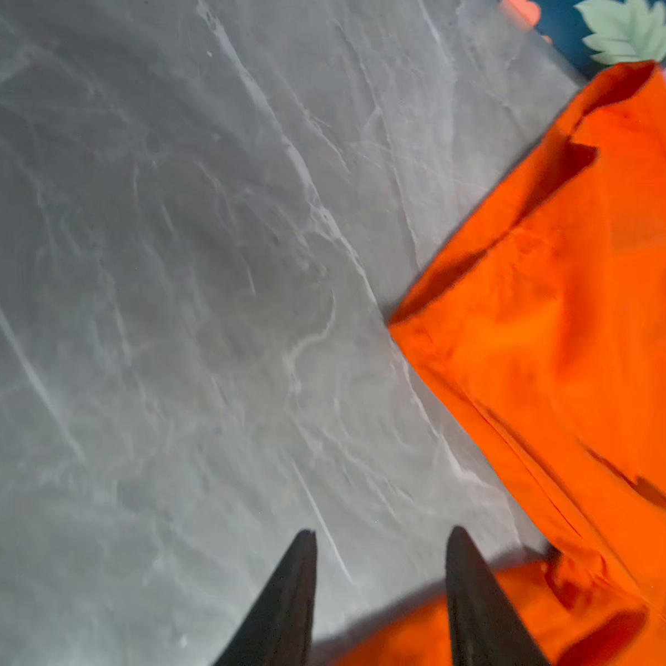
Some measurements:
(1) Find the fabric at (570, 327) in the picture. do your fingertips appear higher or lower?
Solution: lower
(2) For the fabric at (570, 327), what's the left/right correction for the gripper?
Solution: 12.4 centimeters to the right
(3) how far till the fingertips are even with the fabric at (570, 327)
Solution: 15.6 centimeters
